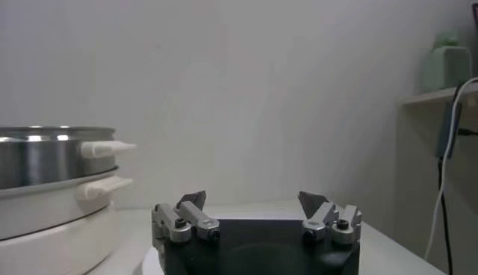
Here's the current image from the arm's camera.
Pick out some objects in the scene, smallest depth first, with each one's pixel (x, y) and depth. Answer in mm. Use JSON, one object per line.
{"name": "white electric steamer pot", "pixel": [57, 184], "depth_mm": 315}
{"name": "black cable", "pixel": [461, 131], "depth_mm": 573}

